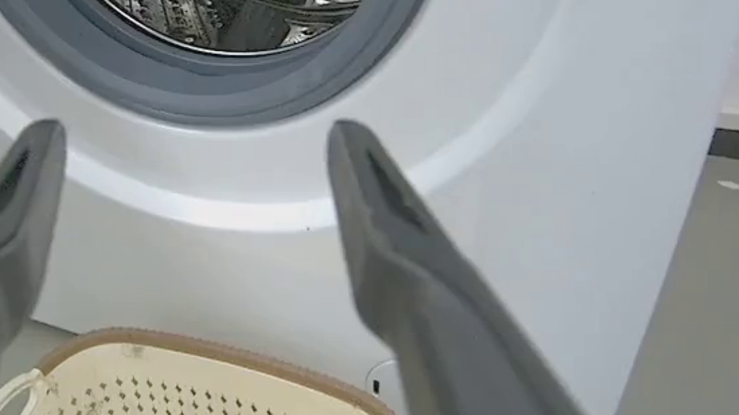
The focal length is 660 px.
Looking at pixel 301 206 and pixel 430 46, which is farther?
pixel 301 206

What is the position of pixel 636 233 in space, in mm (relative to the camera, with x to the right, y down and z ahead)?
(142, 12, 423)

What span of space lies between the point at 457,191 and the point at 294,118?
11.0 centimetres

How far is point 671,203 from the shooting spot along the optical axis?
405 millimetres

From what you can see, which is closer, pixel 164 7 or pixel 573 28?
pixel 573 28

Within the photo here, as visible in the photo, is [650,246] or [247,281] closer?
[650,246]

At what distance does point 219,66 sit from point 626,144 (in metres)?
0.260

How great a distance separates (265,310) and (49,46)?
0.271 meters

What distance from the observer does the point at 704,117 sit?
0.367 metres

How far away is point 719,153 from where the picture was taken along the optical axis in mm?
944

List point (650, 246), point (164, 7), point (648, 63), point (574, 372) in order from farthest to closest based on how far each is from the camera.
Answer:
1. point (164, 7)
2. point (574, 372)
3. point (650, 246)
4. point (648, 63)

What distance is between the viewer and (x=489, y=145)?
1.333 ft

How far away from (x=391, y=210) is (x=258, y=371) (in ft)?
1.449

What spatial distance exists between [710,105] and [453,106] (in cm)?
12.1

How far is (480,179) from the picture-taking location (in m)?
0.420

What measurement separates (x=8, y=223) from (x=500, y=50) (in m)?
0.334

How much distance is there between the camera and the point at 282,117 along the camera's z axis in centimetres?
44.4

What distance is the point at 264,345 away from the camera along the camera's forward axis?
0.578 m

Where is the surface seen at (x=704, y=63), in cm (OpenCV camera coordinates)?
(15.1, -6.8, 34.9)

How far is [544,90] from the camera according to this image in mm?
376

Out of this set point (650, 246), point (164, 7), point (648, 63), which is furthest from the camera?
point (164, 7)

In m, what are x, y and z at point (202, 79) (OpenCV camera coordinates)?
(-0.119, -0.091, 0.469)

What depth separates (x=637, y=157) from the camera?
1.281 ft
